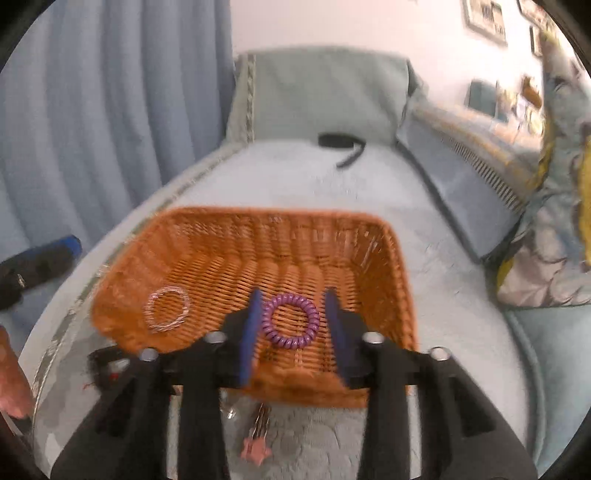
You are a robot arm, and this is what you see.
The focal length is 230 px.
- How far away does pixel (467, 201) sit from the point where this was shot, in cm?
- Approximately 34.0cm.
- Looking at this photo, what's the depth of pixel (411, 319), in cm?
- Approximately 14.0cm.
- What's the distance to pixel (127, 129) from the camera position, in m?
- Approximately 0.470m.
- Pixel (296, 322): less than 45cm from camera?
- Yes.
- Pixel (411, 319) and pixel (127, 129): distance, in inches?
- Approximately 29.8in.
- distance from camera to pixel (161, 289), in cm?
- Approximately 23.2cm.
